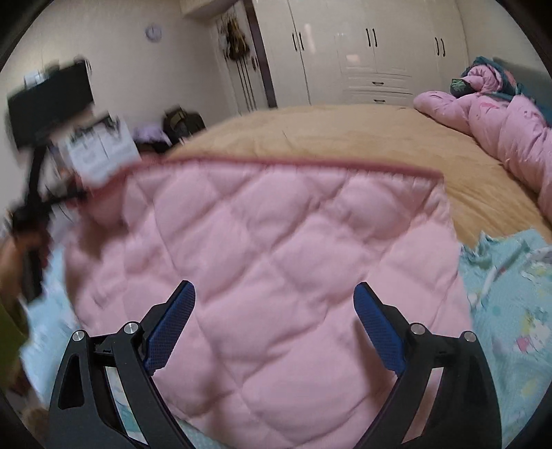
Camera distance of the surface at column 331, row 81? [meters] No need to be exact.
around 1.8 m
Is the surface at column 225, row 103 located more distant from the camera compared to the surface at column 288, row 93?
yes
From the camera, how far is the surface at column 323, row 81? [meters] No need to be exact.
around 1.9 m
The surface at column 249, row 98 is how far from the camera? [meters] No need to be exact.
around 2.6 m
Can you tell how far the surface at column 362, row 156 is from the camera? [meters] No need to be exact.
around 0.5 m
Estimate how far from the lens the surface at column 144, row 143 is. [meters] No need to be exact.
around 1.4 m
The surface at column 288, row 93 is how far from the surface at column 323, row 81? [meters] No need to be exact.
around 0.4 m
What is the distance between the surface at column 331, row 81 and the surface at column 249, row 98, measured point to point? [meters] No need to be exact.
around 1.3 m
